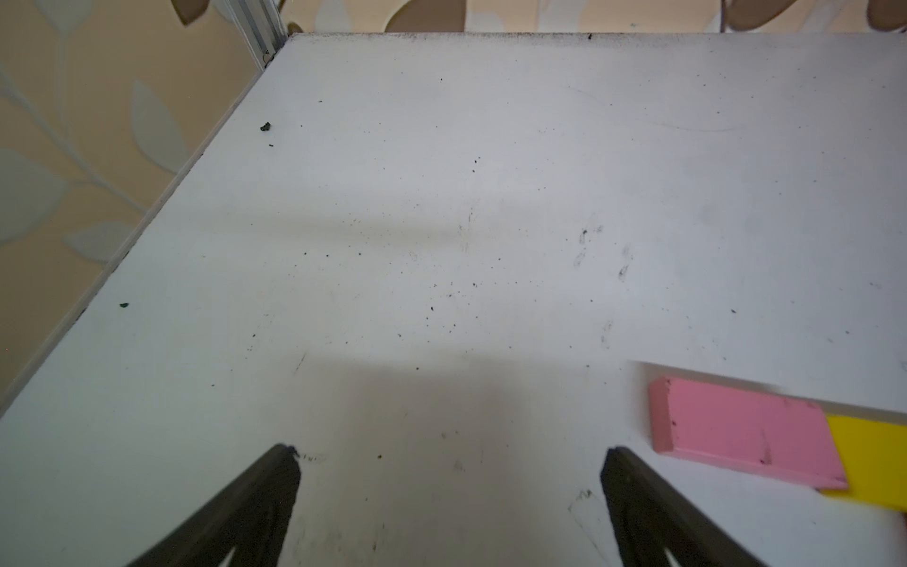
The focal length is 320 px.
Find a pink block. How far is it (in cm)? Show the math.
Location: (751, 432)
Opposite edges: (741, 471), (758, 393)
Apparent size = sqrt((758 - 741)**2 + (471 - 393)**2) = 80 px
Actual size ~ 3.1 cm
Depth = focal length * actual size / apparent size = 320 * 3.1 / 80 = 12.4 cm
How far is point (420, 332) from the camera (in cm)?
16.9
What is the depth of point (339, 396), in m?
0.155
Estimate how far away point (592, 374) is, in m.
0.153
